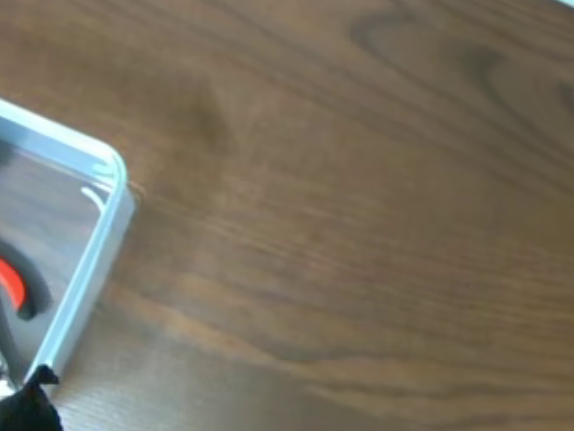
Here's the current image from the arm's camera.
Query: What depth does the camera see the spot at (213, 364) at, in cm?
Result: 41.6cm.
Query: Estimate the distance from the camera to the spot at (4, 58). (in cm)
Result: 44.2cm.
Query: How far is the spot at (4, 58) to the spot at (213, 364), in cm?
Result: 25.8cm.
Query: Not the pixel distance, the real one: how far is the spot at (302, 359) from the spot at (84, 178), in cm?
Result: 19.5cm.
Query: Find the distance between the spot at (131, 396) and the spot at (537, 19). (in cm)
Result: 41.4cm.
